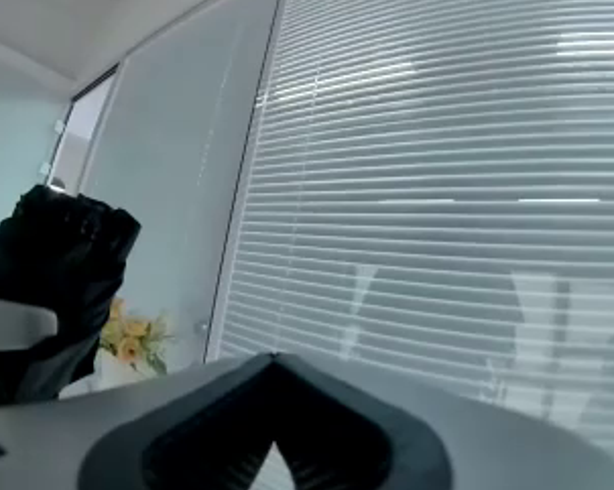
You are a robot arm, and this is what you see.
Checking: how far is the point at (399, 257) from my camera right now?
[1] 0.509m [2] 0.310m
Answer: [1]
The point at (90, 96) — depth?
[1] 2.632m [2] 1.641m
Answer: [2]
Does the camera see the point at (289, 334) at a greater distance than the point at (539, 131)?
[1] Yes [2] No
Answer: [1]
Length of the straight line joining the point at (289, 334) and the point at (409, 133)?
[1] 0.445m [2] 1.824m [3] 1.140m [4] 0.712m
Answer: [1]
